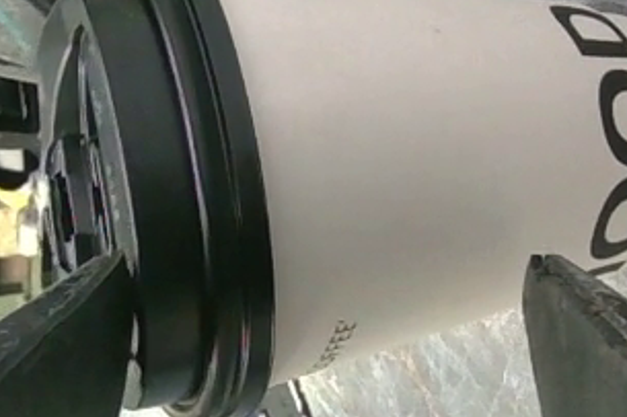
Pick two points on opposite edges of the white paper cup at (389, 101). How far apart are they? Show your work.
Actual size ≈ 12.3 cm
Edges: (51, 231), (614, 15)
Apparent size = √((614 - 51)² + (231 - 15)²) = 603 px
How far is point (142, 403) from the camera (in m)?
0.144
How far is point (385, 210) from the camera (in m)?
0.142
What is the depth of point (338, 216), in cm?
13.8
